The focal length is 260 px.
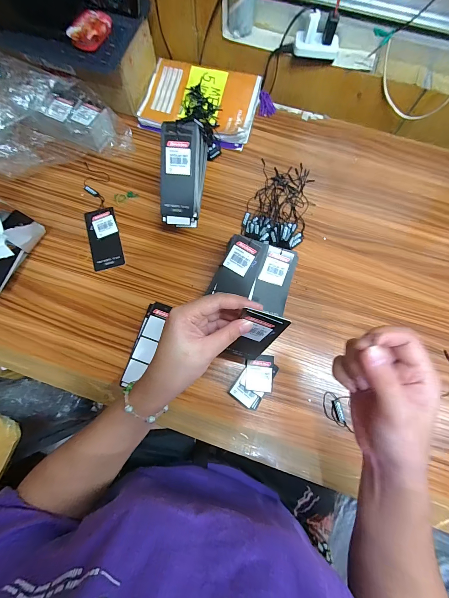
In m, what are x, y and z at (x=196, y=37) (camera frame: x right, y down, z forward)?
(-0.051, -0.473, 0.476)

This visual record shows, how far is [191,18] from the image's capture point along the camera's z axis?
454 millimetres

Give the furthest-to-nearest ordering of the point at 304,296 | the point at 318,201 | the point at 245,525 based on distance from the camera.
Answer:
1. the point at 318,201
2. the point at 304,296
3. the point at 245,525

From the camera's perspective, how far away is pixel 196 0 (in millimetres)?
430

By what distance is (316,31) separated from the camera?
1.374 ft

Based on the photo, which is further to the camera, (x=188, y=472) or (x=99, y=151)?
(x=99, y=151)

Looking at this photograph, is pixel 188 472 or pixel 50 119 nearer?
pixel 188 472

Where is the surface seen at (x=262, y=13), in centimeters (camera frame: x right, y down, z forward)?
(6.5, -49.4, 45.6)

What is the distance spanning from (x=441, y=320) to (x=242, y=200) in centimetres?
37.0

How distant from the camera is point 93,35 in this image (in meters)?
0.381

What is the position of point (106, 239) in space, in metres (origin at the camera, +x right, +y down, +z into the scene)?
(-0.194, -0.098, 0.434)

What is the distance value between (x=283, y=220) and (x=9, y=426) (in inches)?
19.81

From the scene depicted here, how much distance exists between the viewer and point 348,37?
18.00 inches

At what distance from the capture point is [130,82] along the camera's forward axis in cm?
45.3

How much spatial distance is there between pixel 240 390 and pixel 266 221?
0.886 ft

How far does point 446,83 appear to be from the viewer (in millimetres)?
443

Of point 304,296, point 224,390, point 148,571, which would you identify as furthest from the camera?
point 304,296

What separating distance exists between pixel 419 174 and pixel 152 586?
2.142ft

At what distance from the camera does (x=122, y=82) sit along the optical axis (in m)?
0.442

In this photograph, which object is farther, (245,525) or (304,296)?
(304,296)

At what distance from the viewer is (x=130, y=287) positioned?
1.376 ft

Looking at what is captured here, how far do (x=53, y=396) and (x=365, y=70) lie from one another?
2.731ft

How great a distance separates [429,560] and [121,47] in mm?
723
